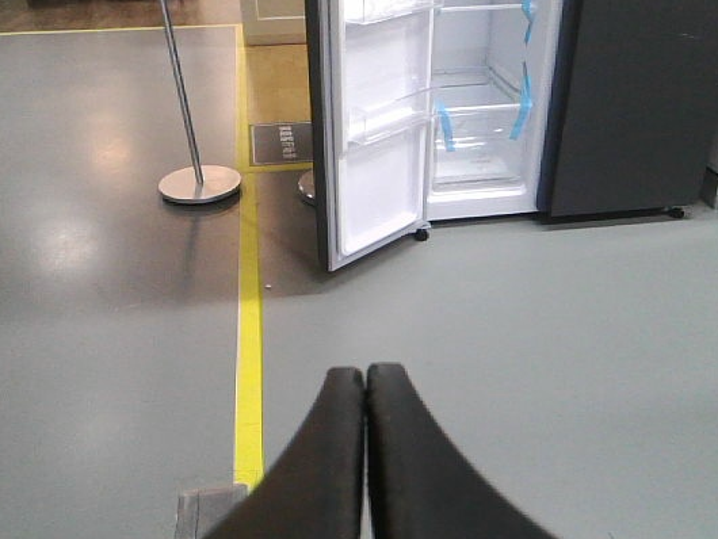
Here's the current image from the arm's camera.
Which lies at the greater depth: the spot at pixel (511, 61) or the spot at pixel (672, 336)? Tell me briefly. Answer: I think the spot at pixel (511, 61).
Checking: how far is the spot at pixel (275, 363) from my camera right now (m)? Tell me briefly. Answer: Depth: 1.50m.
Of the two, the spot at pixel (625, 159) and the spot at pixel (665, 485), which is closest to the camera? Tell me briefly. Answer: The nearer one is the spot at pixel (665, 485).
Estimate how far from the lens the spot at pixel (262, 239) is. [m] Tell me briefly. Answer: The spot at pixel (262, 239) sits about 1.97m away.
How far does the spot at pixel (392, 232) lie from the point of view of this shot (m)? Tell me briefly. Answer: Looks like 1.82m.
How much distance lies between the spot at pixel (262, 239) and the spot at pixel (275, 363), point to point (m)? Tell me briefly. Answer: Roughly 0.57m in a straight line.
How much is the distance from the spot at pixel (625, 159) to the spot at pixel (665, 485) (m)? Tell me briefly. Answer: They're about 1.01m apart.
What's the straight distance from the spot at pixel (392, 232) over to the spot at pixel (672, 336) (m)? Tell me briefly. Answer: Just about 0.73m.
